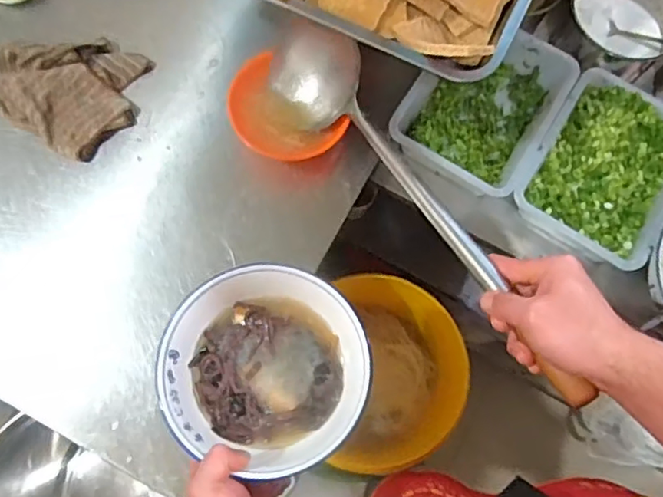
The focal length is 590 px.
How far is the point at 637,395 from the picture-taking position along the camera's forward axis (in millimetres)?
433

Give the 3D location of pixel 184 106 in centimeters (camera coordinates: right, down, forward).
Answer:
(-18.9, -18.2, 76.1)

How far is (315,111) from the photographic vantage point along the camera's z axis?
2.358 feet

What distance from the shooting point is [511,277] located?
52.7 centimetres

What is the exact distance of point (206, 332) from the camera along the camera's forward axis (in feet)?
2.006

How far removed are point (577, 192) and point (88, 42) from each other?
2.181 ft

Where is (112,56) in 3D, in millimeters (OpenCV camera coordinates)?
(-283, -249, 764)

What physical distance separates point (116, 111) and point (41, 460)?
92.9cm

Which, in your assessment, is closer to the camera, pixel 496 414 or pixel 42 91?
pixel 42 91

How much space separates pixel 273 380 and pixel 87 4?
22.79 inches

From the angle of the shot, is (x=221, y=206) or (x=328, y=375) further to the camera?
(x=221, y=206)

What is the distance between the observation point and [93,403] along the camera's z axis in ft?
2.174

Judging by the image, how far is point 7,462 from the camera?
126.6 centimetres

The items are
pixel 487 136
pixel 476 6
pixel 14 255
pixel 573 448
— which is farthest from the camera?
pixel 573 448

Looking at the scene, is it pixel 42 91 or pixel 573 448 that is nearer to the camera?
pixel 42 91

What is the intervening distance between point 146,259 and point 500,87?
53.3cm

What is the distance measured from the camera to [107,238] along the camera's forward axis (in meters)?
0.712

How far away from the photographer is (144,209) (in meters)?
0.722

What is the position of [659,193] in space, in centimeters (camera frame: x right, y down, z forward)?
(41.3, -6.9, 74.4)

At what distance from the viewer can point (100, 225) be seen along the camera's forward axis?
0.715 meters

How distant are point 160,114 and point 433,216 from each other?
0.390 m

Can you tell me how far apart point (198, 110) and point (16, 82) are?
0.214m

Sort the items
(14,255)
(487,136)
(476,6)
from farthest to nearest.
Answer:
1. (487,136)
2. (14,255)
3. (476,6)
